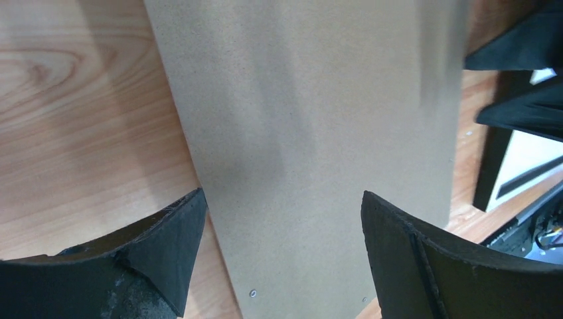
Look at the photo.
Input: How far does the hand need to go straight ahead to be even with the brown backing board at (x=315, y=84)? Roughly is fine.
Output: 11 cm.
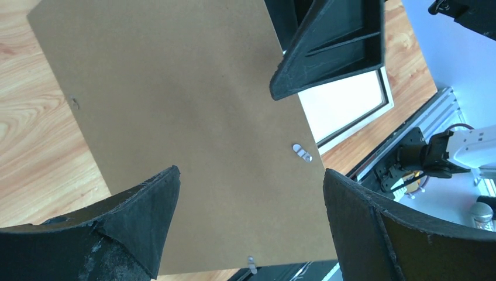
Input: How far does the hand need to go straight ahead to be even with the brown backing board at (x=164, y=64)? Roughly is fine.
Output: 15 cm.
